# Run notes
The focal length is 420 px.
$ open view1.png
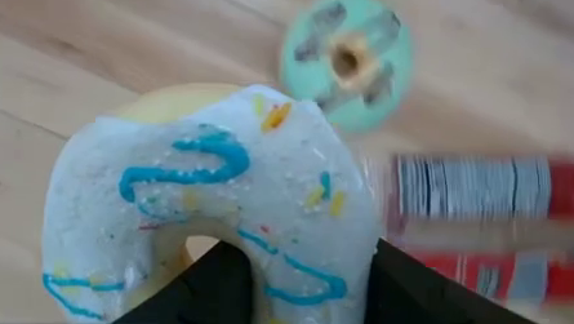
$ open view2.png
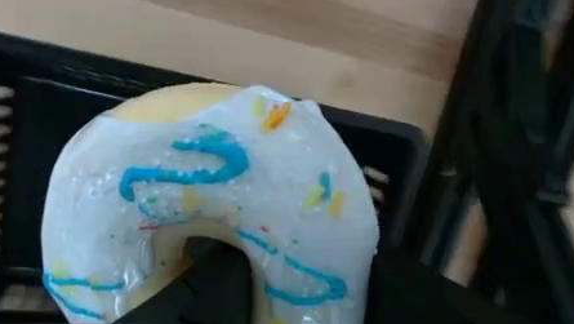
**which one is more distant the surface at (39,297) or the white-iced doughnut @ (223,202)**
Measured from the camera, the farther of the surface at (39,297) and the white-iced doughnut @ (223,202) is the surface at (39,297).

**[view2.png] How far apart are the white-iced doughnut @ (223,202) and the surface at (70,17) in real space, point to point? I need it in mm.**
The real-world distance between the white-iced doughnut @ (223,202) and the surface at (70,17) is approximately 119mm.

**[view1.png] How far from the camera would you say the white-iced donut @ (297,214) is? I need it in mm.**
Looking through the camera, the white-iced donut @ (297,214) is about 80mm away.

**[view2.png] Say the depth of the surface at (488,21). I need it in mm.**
The z-distance from the camera to the surface at (488,21) is 199mm.

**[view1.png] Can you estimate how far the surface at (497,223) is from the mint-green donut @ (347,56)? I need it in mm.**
From the mint-green donut @ (347,56) to the surface at (497,223) it is 164mm.

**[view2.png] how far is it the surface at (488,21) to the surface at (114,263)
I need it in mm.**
The 3D distance between the surface at (488,21) and the surface at (114,263) comes to 192mm.

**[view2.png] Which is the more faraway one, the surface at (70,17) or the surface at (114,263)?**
Between the surface at (70,17) and the surface at (114,263), the one lying at greater depth is the surface at (70,17).

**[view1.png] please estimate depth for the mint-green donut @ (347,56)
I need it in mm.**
From the lens, the mint-green donut @ (347,56) is about 259mm away.

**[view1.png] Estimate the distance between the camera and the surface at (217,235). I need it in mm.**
Relative to the camera, the surface at (217,235) sits at a depth of 85mm.

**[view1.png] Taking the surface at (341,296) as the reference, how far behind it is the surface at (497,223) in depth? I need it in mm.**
The offset in depth of the surface at (497,223) relative to the surface at (341,296) is 222mm.

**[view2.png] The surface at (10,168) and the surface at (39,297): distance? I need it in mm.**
The distance of the surface at (10,168) from the surface at (39,297) is about 58mm.

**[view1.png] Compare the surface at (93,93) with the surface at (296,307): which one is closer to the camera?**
Of the two, the surface at (93,93) and the surface at (296,307), the one nearest the camera is the surface at (296,307).

